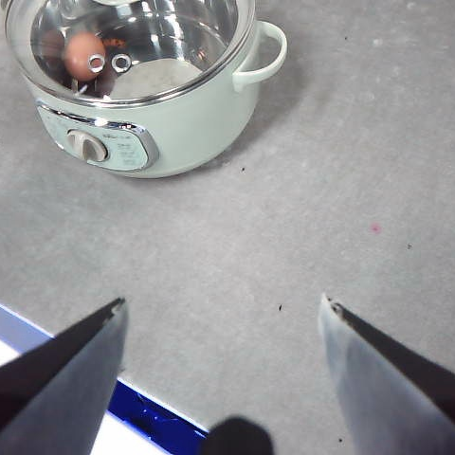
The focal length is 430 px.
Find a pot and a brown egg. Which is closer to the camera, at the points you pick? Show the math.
Pot: at (148, 103), depth ≈ 36.8 cm
Brown egg: at (82, 50), depth ≈ 45.5 cm
Comparison: 36.8 < 45.5
Closer to the camera: pot
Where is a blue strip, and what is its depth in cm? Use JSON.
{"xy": [144, 413], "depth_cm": 38.6}
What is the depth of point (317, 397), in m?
0.38
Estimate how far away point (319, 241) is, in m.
0.44
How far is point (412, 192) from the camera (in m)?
0.46
